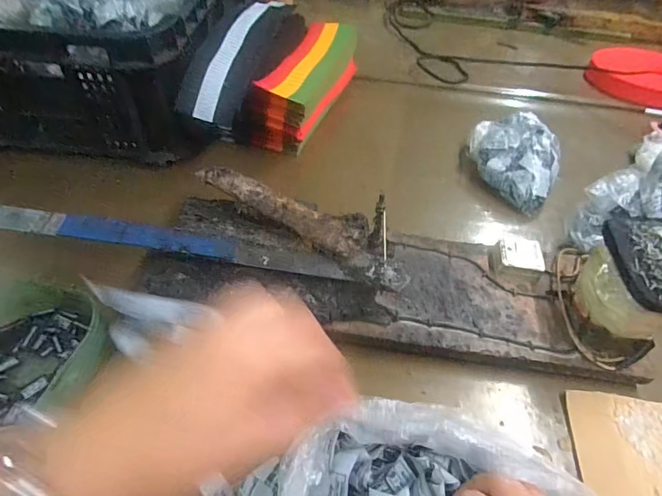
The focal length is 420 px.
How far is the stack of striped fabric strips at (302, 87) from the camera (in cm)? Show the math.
Edges: (345, 24), (254, 146)
True size ≈ 26.6 cm
Size in pixels = √((345 − 254)² + (146 − 24)²) = 152 px
Distance from the camera = focal length × true size ÷ size in pixels = 420 × 26.6 ÷ 152 = 73.5 cm
